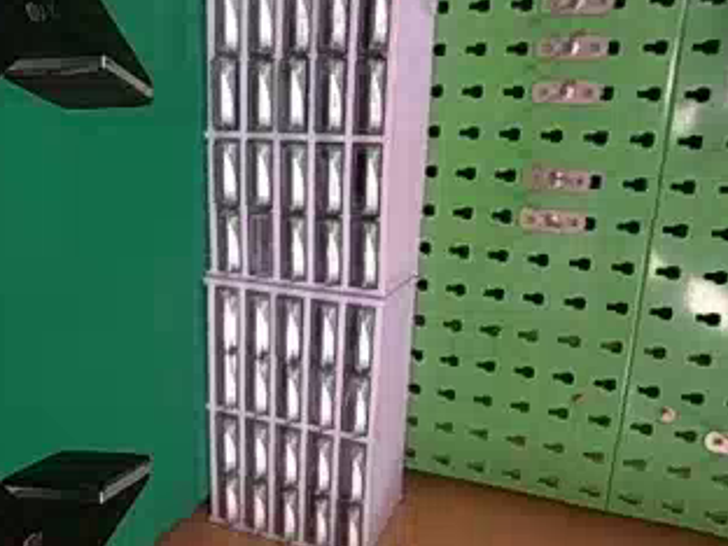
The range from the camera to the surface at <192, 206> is 0.585 m.
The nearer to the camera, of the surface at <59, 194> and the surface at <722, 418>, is the surface at <59, 194>.
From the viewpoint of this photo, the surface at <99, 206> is 0.491 m away.
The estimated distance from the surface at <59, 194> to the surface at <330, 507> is 0.442 m.
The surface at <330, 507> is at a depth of 0.601 m.
